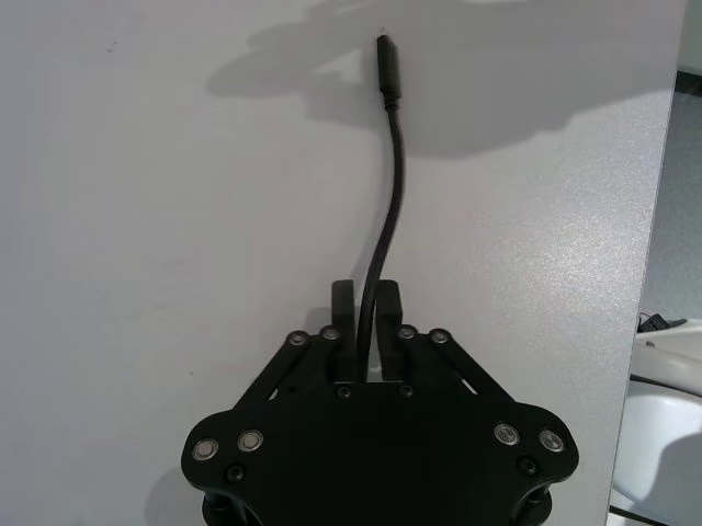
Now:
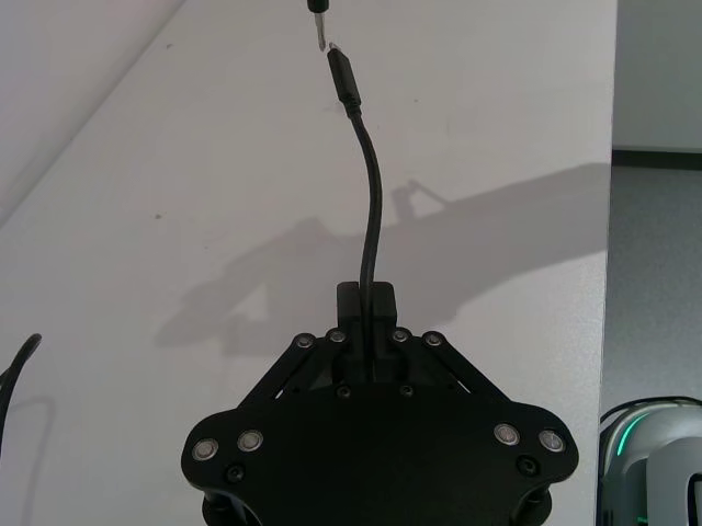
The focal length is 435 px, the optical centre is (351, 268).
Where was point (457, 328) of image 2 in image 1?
[470, 198]
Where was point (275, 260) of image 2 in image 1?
[218, 80]
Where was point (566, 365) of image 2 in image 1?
[604, 258]
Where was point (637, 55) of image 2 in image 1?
out of view
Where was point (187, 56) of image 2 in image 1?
out of view
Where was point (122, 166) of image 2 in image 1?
out of view
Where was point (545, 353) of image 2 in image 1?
[579, 241]
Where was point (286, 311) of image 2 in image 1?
[232, 154]
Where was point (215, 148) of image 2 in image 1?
out of view
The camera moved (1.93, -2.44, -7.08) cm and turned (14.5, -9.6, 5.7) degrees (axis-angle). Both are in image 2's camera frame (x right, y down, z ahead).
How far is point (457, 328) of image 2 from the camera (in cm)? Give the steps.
Match in image 1: (470, 198)
Lens distortion: small
Without the rotation = (470, 198) rotated by (-14.5, 9.6, -5.7) degrees = (549, 292)
Shift in x = 549 - 457 = 92 px
Pixels from centre = 549 - 351 = 198 px
Depth = (focal length * move right - pixels from centre * move ahead) / shift = (435 * 1.93 - 198 * (-7.08)) / 92 = (839.55 - (-1401.84)) / 92 = 2241.39 / 92 = 24.4 cm
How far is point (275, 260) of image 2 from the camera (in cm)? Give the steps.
Match in image 1: (218, 80)
Lens distortion: small
Without the rotation = (218, 80) rotated by (-14.5, 9.6, -5.7) degrees = (290, 213)
Shift in y = 213 - 260 = -47 px
Pixels from centre = 213 - 268 = -55 px
Depth = (focal length * move down - pixels from centre * move ahead) / shift = (435 * (-2.44) - (-55) * (-7.08)) / (-47) = (-1061.4 - 389.4) / (-47) = -1450.8 / (-47) = 30.9 cm
